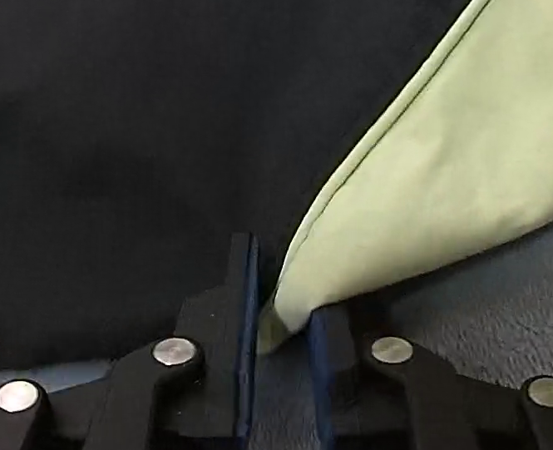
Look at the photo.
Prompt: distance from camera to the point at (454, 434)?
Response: around 0.07 m

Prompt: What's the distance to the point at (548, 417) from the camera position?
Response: around 0.07 m

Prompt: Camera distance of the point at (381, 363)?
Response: around 0.09 m

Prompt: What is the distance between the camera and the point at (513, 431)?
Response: around 0.07 m

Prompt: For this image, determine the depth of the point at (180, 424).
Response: around 0.08 m

